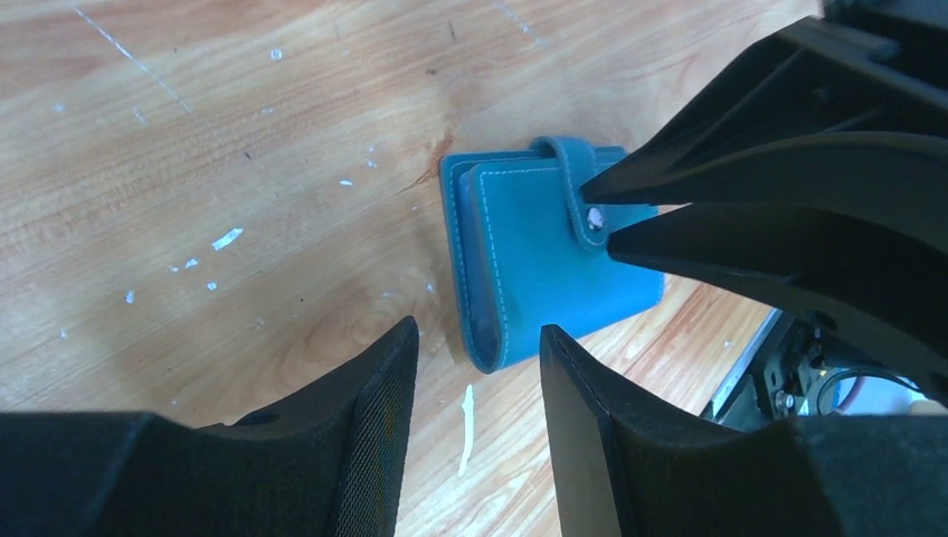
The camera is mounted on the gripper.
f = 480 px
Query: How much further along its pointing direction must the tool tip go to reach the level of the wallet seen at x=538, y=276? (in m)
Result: 0.028 m
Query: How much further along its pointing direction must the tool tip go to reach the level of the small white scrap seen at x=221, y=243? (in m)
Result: 0.006 m
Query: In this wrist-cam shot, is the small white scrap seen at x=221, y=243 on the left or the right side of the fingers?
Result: left
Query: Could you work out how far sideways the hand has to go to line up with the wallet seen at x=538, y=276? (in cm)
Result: 2.0 cm right
